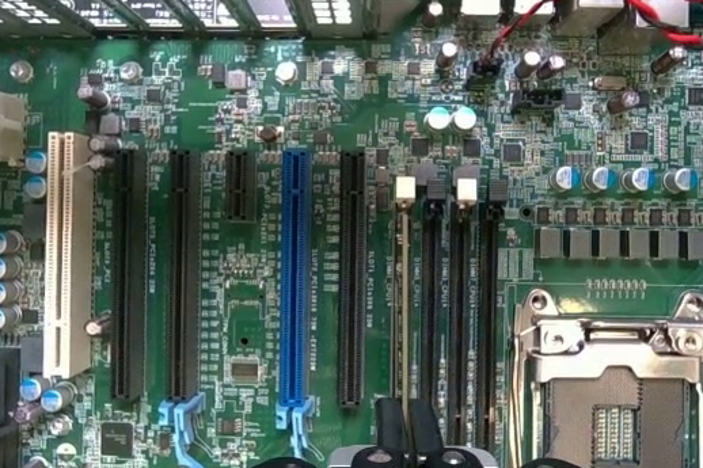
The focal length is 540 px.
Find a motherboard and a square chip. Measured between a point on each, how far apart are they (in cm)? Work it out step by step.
Motherboard: pixel (274, 235), depth ≈ 19.9 cm
Square chip: pixel (117, 433), depth ≈ 19.9 cm
Offset in the image plane ≈ 9.6 cm
Depth offset = 19.9 − 19.9 = 0.0 cm
Total distance = √(offset in the image plane² + depth offset²) = √(9.6² + 0.0²) = 9.6 cm
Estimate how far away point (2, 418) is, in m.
0.19
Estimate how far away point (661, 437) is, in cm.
19.2
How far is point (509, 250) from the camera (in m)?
0.20
